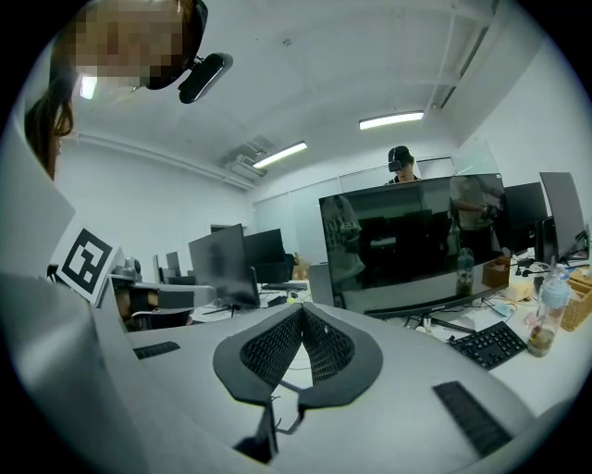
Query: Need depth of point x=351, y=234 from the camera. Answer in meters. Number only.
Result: 0.36
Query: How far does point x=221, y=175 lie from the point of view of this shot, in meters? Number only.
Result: 2.99
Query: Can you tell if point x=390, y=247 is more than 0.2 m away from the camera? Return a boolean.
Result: true
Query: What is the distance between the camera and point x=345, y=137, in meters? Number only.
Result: 2.80
